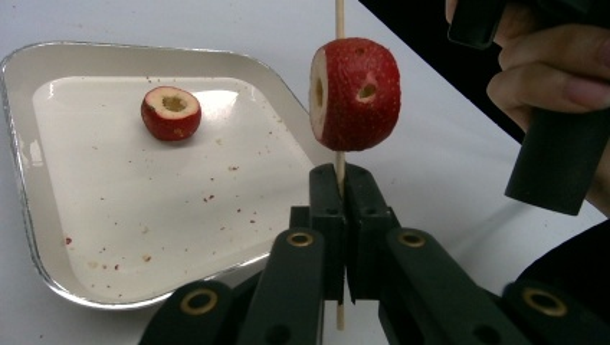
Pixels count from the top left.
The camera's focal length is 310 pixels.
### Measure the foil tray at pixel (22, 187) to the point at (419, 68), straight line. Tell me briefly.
About 44.5 cm.

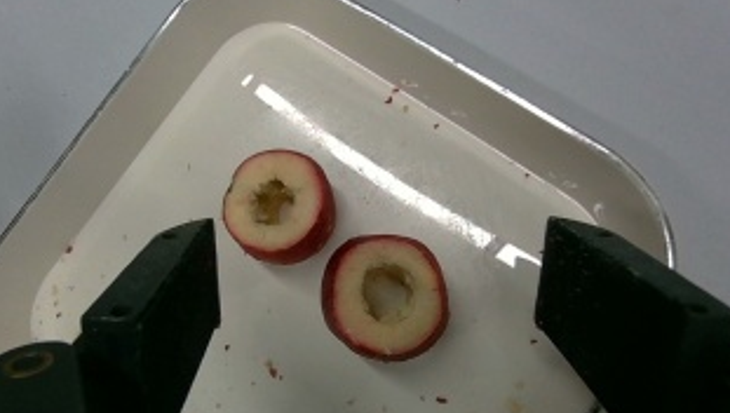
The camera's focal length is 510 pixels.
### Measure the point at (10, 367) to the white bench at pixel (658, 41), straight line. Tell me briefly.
About 15.6 cm.

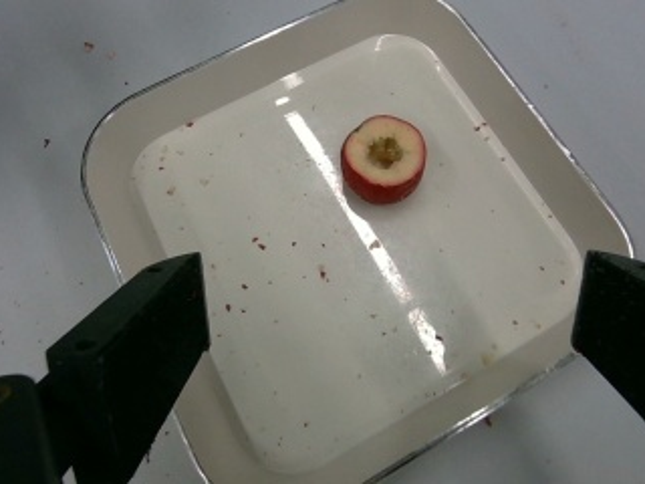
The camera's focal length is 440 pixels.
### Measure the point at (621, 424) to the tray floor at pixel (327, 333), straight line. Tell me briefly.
About 10.0 cm.

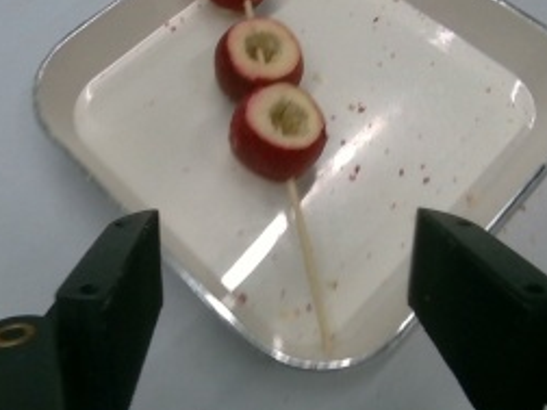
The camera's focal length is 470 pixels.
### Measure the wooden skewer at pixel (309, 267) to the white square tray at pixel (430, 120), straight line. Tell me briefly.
About 7.2 cm.

